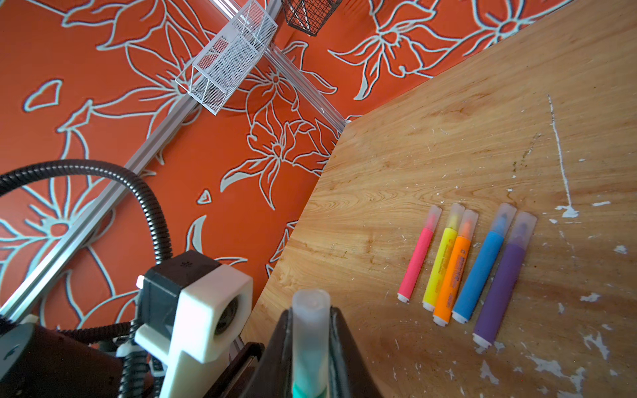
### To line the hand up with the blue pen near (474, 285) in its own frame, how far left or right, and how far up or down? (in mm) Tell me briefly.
It's 174 mm right and 99 mm down.

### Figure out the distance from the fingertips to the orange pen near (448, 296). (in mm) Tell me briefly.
Approximately 223 mm.

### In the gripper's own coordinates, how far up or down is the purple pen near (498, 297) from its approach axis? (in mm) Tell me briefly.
Shift 92 mm down.

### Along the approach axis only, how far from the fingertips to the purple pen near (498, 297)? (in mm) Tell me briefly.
84 mm.

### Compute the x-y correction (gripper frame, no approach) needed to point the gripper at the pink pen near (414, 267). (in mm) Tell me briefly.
Shift 142 mm right and 130 mm down.

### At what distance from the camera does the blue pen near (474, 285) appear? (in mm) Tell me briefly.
Roughly 234 mm.

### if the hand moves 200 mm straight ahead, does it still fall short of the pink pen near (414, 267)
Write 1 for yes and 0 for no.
0

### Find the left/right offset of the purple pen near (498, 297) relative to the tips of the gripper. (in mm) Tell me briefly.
182 mm right, approximately.

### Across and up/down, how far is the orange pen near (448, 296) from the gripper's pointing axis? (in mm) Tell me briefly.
Shift 154 mm right and 120 mm down.

